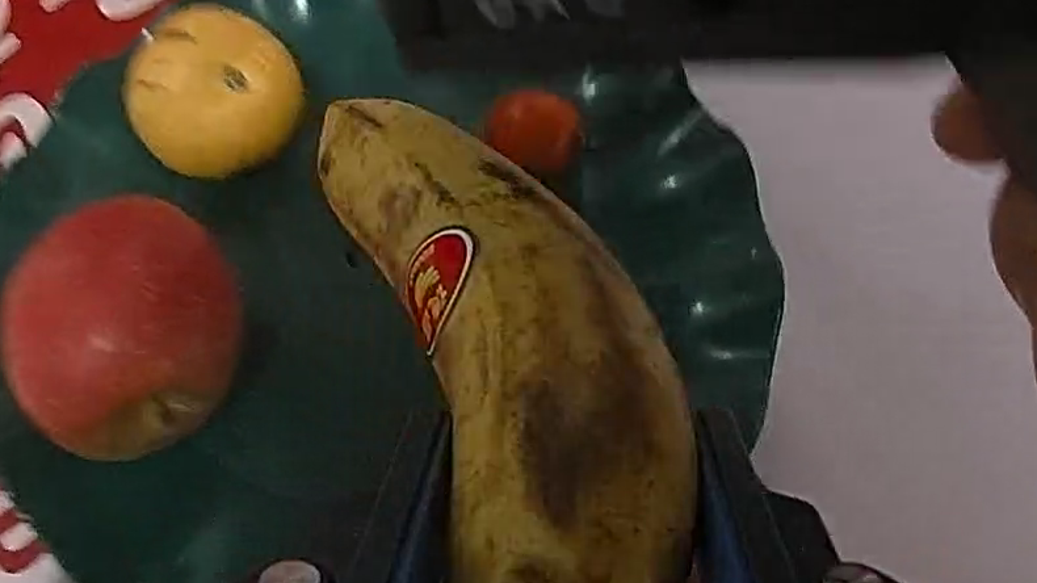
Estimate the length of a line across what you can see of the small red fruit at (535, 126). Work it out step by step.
Physical size ≈ 3.0 cm
Edge pixels: (496, 100), (576, 154)
Size in the image = √((576 − 496)² + (154 − 100)²) = 97 px
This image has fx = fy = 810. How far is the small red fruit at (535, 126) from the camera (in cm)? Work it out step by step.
Distance = focal length × physical size / size in the image = 810 × 3.0 / 97 = 25.1 cm
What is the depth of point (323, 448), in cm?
20.3
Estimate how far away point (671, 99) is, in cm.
25.7
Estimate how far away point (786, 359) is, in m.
0.24
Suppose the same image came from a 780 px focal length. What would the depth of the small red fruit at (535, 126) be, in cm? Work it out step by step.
Distance = focal length × physical size / size in the image = 780 × 3.0 / 97 = 24.1 cm
